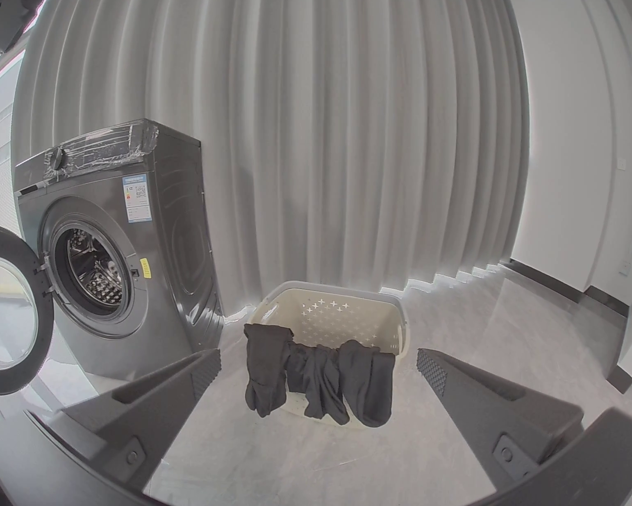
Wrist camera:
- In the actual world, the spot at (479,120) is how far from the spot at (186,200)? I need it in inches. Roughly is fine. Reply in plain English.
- The spot at (186,200) lies at a distance from the spot at (479,120) of about 62 inches.
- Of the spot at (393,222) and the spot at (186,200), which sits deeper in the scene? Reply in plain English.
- Between the spot at (393,222) and the spot at (186,200), the one lying at greater depth is the spot at (393,222).
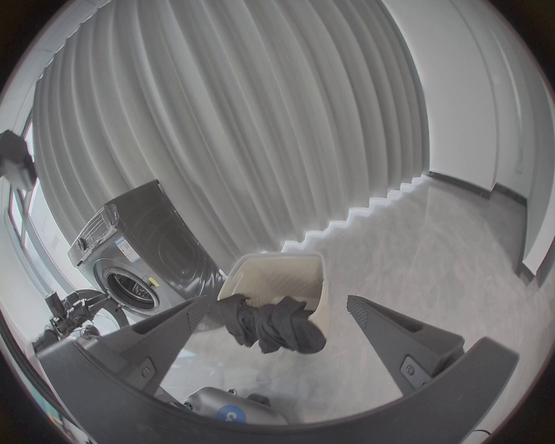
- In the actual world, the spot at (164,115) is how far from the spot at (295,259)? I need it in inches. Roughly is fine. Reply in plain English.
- The spot at (295,259) lies at a distance from the spot at (164,115) of about 37 inches.
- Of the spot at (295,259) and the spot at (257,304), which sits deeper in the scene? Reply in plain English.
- Between the spot at (295,259) and the spot at (257,304), the one lying at greater depth is the spot at (257,304).
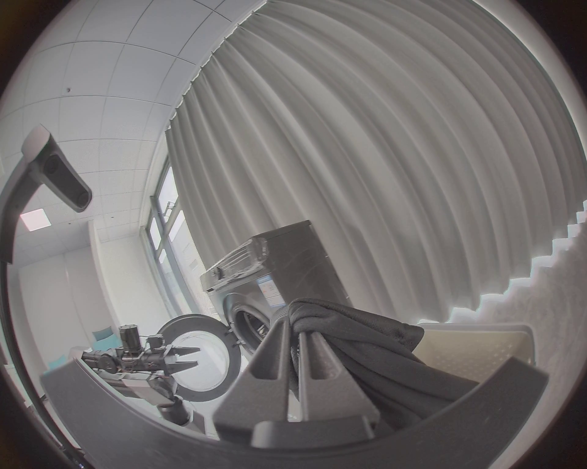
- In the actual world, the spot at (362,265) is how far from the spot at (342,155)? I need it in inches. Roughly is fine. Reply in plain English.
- The spot at (342,155) lies at a distance from the spot at (362,265) of about 23 inches.
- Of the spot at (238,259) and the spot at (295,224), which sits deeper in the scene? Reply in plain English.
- Between the spot at (238,259) and the spot at (295,224), the one lying at greater depth is the spot at (295,224).
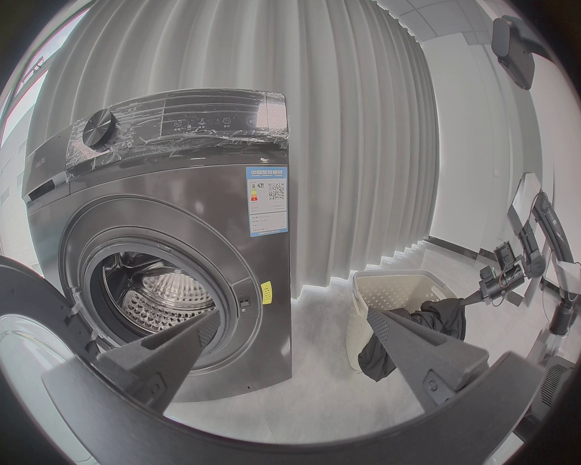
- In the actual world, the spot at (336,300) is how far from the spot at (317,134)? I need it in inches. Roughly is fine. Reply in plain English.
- The spot at (317,134) lies at a distance from the spot at (336,300) of about 37 inches.
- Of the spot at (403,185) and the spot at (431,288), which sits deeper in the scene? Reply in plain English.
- Between the spot at (403,185) and the spot at (431,288), the one lying at greater depth is the spot at (403,185).
